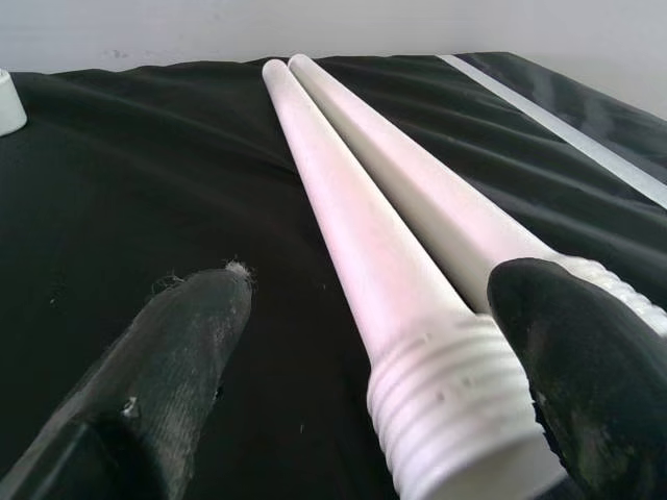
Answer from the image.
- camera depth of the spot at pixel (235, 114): 31.2 centimeters
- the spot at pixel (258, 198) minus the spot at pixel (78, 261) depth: 4.1 centimeters
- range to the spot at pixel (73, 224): 20.6 centimeters
